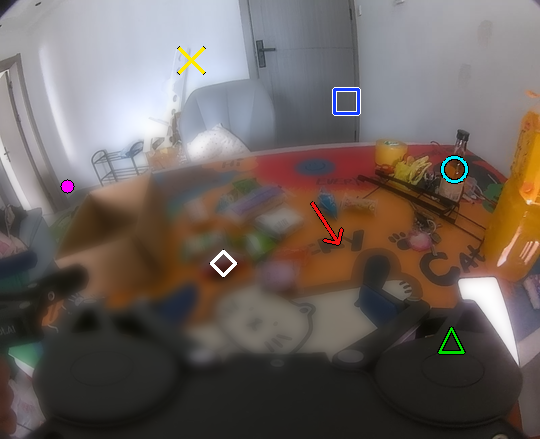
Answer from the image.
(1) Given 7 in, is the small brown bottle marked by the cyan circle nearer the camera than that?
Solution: No
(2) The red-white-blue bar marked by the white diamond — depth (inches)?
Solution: 13.6 in
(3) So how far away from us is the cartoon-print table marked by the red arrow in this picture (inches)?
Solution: 14.7 in
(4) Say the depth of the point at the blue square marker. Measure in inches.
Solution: 73.7 in
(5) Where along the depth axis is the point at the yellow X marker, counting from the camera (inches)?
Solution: 64.5 in
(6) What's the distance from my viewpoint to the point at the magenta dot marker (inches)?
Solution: 86.6 in
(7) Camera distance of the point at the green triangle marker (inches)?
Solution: 2.1 in
